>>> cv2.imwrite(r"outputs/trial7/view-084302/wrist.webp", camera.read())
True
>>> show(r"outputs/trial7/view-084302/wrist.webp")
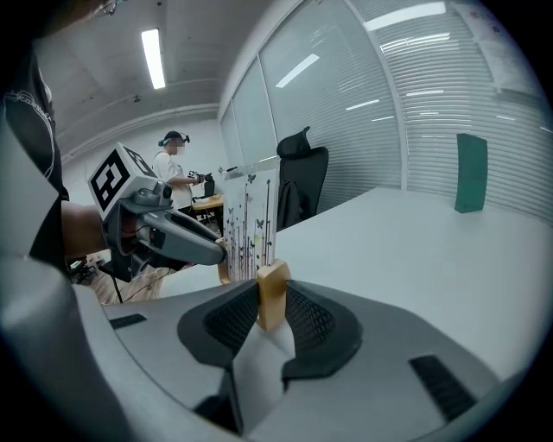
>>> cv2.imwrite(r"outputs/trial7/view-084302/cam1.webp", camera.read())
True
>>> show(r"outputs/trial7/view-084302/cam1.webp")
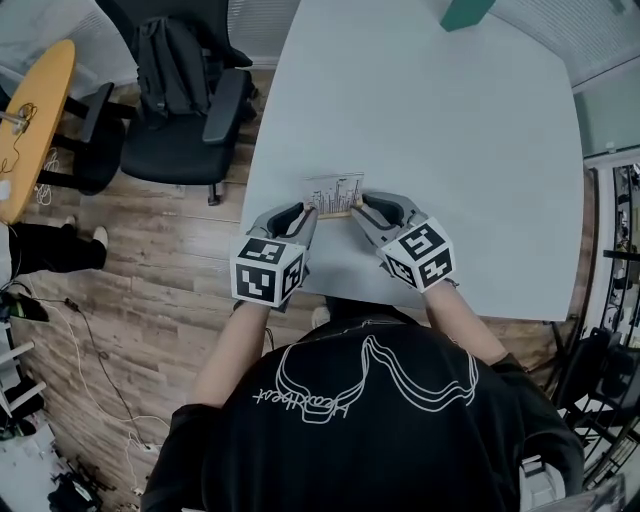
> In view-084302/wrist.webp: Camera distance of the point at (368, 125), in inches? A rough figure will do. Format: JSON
{"estimate_in": 22}
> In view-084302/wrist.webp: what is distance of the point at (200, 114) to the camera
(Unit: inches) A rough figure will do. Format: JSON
{"estimate_in": 99}
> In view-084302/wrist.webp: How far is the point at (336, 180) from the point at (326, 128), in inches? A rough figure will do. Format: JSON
{"estimate_in": 15}
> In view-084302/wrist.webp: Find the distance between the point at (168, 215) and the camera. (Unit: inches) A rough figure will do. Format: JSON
{"estimate_in": 6}
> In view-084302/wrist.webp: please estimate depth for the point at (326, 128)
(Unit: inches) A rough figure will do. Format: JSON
{"estimate_in": 31}
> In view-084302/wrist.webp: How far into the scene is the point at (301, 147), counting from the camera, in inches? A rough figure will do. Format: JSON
{"estimate_in": 30}
